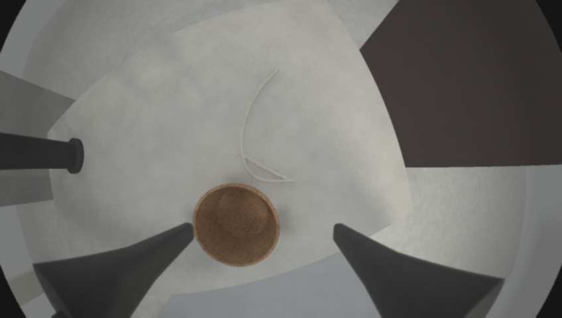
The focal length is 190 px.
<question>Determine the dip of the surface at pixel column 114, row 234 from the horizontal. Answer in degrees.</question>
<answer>0</answer>
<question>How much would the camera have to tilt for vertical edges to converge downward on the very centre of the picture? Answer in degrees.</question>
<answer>5</answer>
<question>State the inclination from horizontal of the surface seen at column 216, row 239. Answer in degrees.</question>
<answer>81</answer>
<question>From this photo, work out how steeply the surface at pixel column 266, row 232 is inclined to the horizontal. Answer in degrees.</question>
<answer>80</answer>
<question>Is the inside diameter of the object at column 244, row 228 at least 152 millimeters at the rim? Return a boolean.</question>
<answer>false</answer>
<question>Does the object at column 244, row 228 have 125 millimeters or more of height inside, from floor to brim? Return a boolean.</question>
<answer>false</answer>
